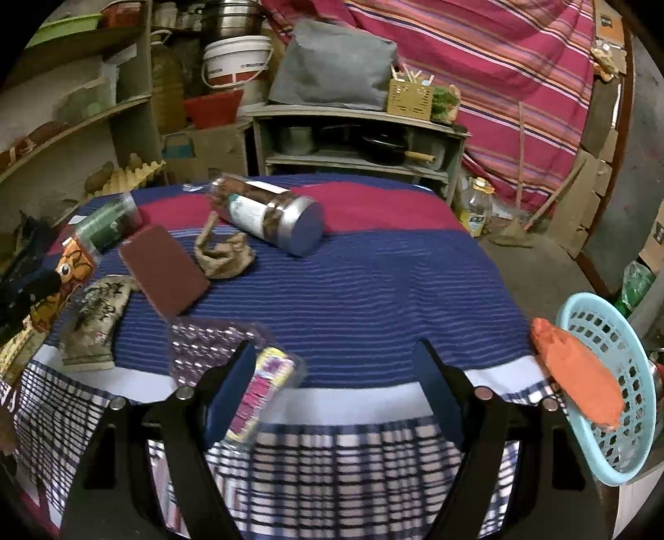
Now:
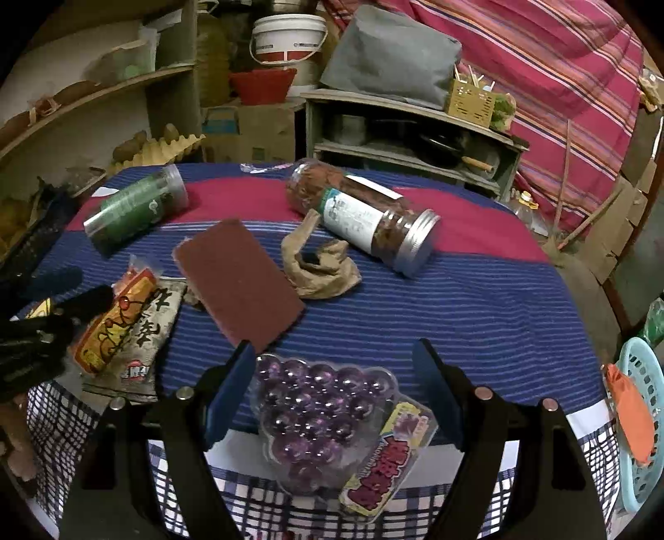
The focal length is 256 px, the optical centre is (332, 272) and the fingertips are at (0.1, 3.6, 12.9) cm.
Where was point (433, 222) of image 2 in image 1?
[306, 205]
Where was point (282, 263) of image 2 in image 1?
[195, 254]
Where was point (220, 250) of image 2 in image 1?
[148, 248]
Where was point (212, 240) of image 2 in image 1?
[142, 242]
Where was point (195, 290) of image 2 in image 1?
[136, 280]
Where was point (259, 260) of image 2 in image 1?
[175, 252]
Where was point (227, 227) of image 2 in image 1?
[153, 231]
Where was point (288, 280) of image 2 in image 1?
[199, 266]
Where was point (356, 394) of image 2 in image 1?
[234, 341]
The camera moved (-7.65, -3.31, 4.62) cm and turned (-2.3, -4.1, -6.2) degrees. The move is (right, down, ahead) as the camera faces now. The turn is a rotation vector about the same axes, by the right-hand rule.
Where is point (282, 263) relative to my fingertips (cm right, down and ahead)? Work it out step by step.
Match in image 1: (195, 254)
Lens distortion: too large to triangulate
Depth by eye ≈ 17.0 cm
Right of the camera = (x - centre x) × depth / focal length = (282 - 332) × 17.0 / 256 = -3.3 cm
Down from the camera = (y - centre y) × depth / focal length = (263 - 272) × 17.0 / 256 = -0.6 cm
Offset = (right, down, depth) - fingertips = (-3.3, -0.6, 17.0) - (0.1, 3.6, 12.9) = (-3.4, -4.2, 4.1) cm
Between the fingers? no
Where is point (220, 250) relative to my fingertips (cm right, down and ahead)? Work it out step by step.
Match in image 1: (148, 248)
Lens distortion: too large to triangulate
Depth by eye ≈ 14.6 cm
Right of the camera ≈ -6.9 cm
Down from the camera ≈ -1.4 cm
Offset = (right, down, depth) - fingertips = (-6.9, -1.4, 14.6) - (0.1, 3.6, 12.9) = (-7.0, -5.0, 1.7) cm
Between the fingers? no
